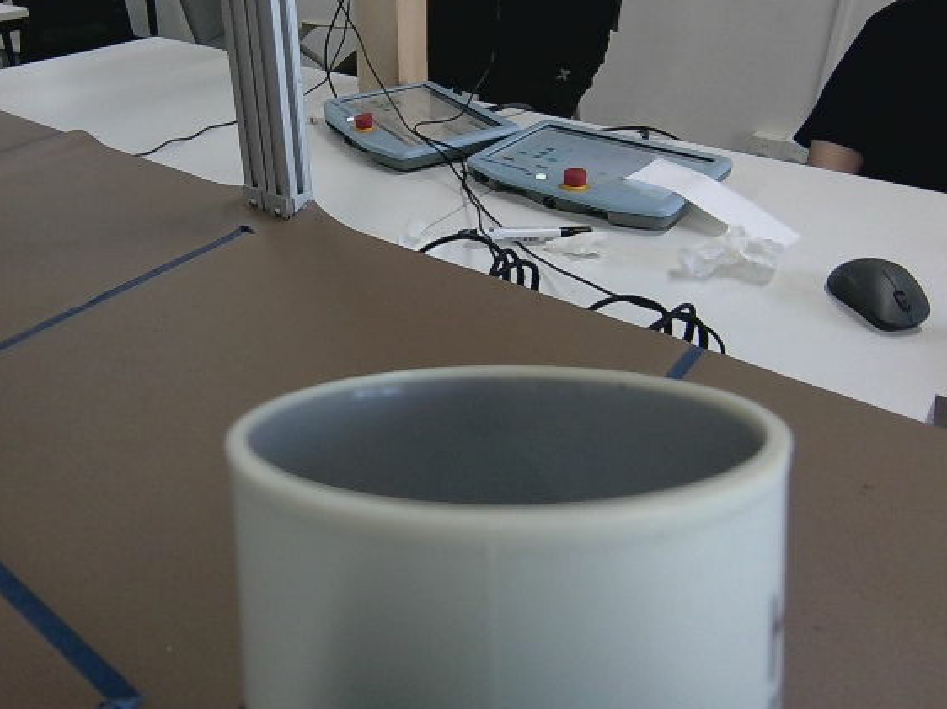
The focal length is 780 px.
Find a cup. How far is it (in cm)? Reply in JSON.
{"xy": [465, 536], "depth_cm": 9.6}
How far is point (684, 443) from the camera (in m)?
0.147
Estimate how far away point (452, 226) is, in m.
0.948
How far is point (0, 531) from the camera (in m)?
0.410
